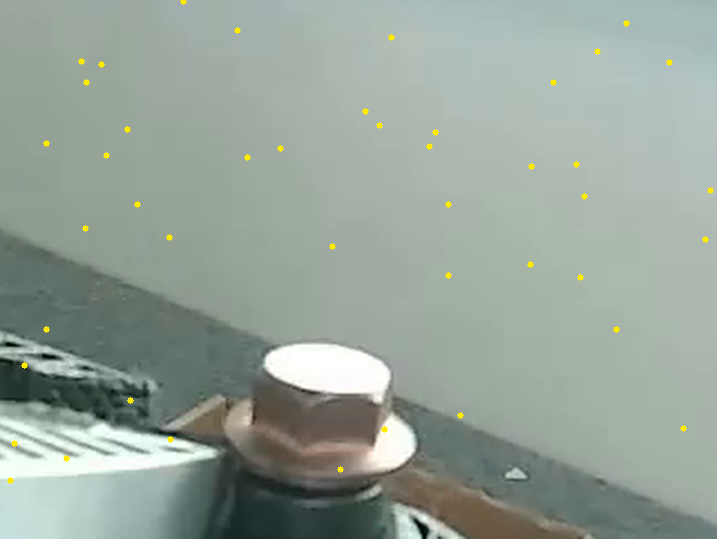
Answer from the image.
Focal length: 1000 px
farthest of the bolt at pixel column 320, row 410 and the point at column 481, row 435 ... the point at column 481, row 435
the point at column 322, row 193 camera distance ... 21.1 inches
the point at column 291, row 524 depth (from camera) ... 4.2 inches
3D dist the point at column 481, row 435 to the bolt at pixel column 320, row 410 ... 16.5 inches
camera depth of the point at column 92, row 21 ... 23.3 inches
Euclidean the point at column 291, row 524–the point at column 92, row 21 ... 21.0 inches
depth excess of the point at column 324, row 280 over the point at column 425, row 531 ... 16.9 inches
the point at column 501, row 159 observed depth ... 18.8 inches
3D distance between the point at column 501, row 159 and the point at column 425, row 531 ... 14.7 inches
